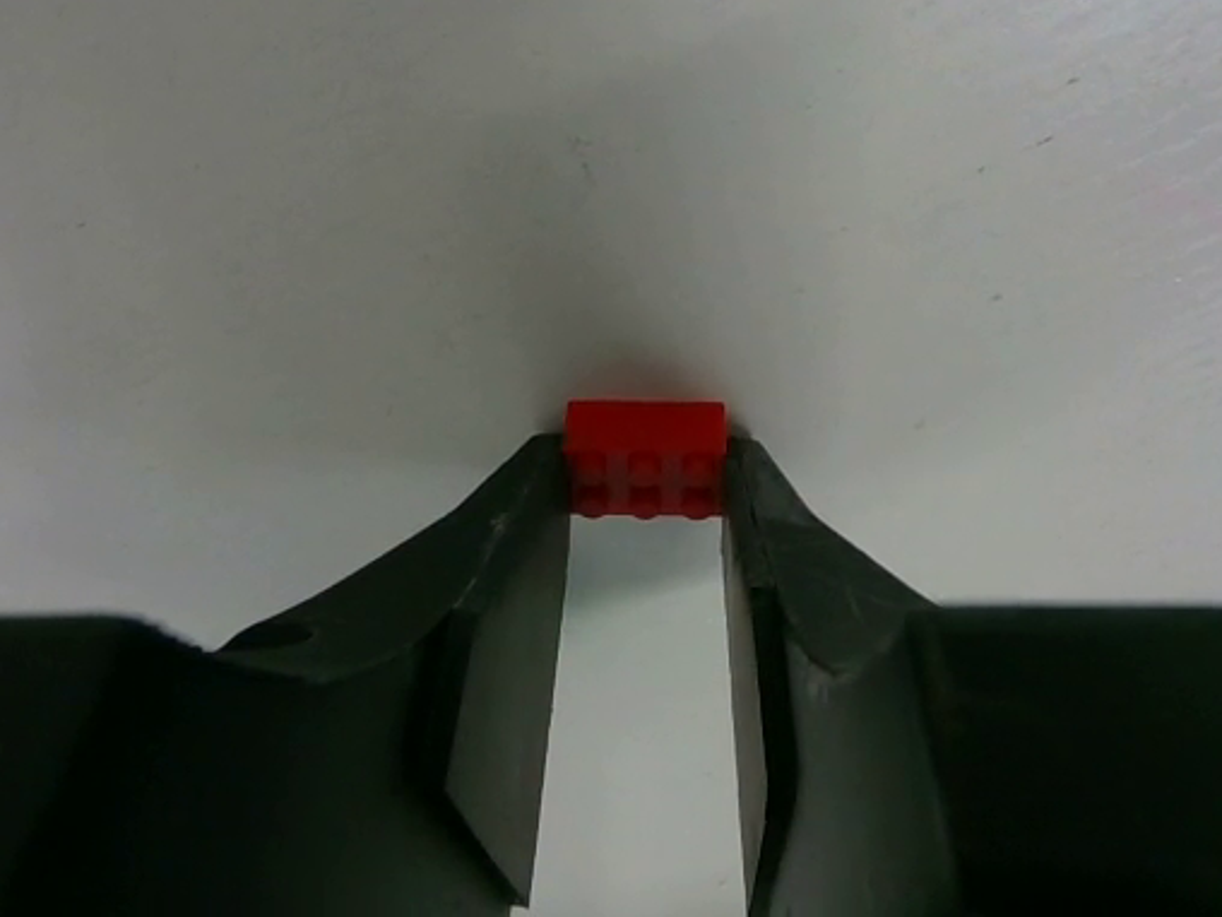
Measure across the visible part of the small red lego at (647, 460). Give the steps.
Actual span: about 1.9 cm
Edges: (647, 400), (647, 518)
Span in pixels = 518 - 400 = 118 px
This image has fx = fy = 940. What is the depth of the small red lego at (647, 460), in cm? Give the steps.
Depth = focal length * actual span / span in pixels = 940 * 1.9 / 118 = 15.1 cm
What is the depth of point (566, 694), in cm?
20.5
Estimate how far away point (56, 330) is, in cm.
13.4
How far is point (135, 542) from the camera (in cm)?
16.9
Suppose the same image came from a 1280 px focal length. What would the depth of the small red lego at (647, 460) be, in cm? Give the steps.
Depth = focal length * actual span / span in pixels = 1280 * 1.9 / 118 = 20.6 cm
